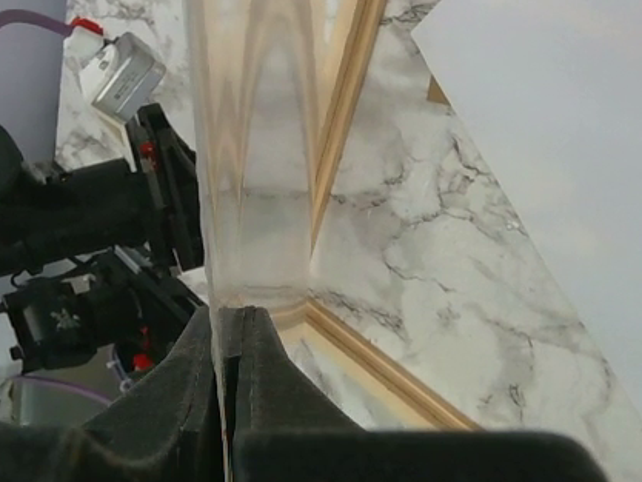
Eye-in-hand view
Pixel column 374, row 179 and pixel column 635, row 219: which of them is farther from the lens?

The more distant is pixel column 374, row 179.

which is nearer, pixel column 190, row 314 or pixel column 545, row 251

Looks like pixel column 545, row 251.

What's the distance from my viewpoint to pixel column 518, row 51? Round it.

0.34 meters or so.

Distance of pixel column 185, row 162 from camera < 0.6 meters? Return a boolean.

True

Where along the depth axis is pixel column 174, row 74, counting from the camera? Round it.

About 0.55 meters.

